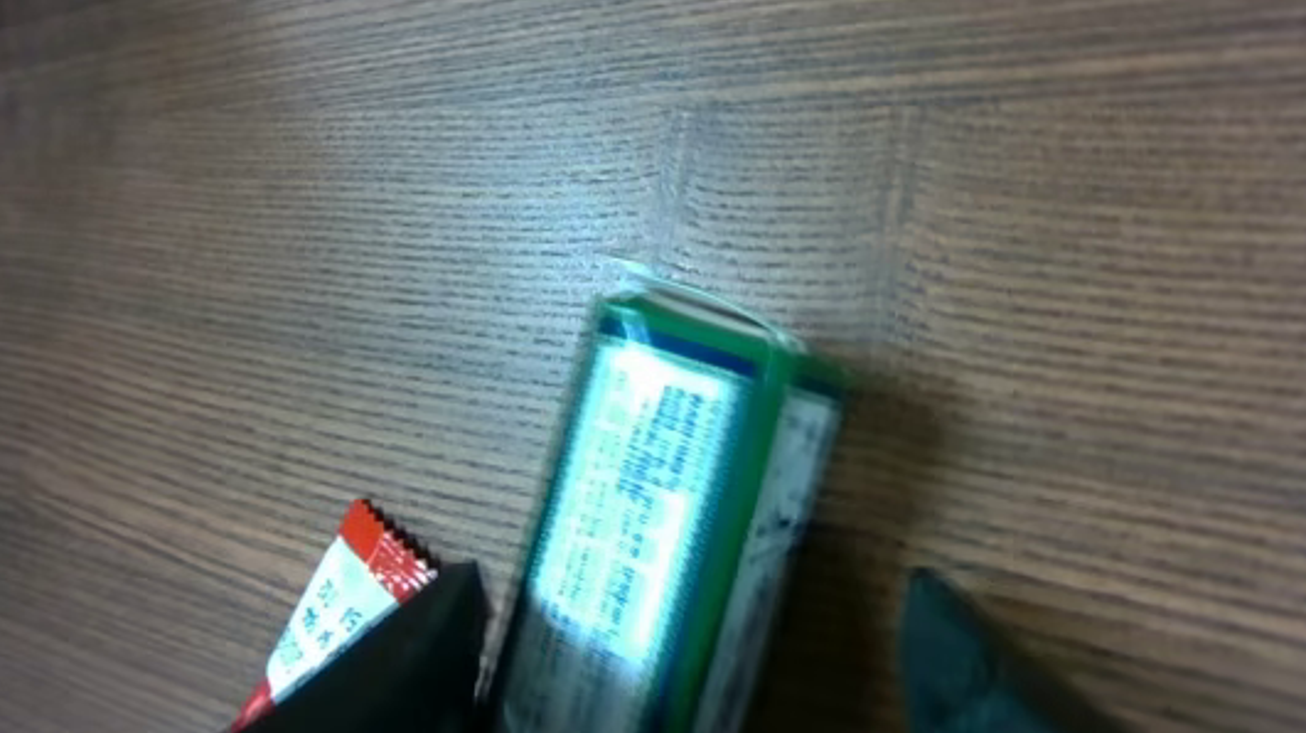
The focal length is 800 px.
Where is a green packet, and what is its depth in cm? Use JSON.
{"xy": [702, 424], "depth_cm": 8.3}
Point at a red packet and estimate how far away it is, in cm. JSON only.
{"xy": [372, 571], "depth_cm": 13.7}
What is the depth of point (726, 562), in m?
0.08
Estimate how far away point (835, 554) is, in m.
0.11
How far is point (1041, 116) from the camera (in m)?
0.11
